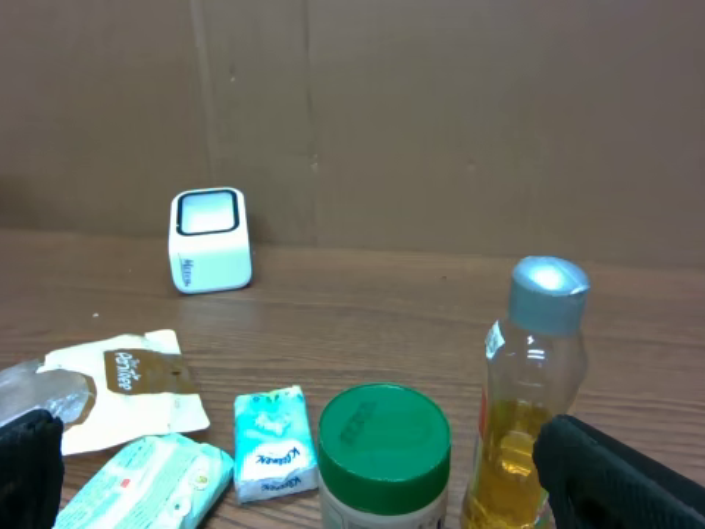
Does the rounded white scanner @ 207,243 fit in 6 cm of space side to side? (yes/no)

No

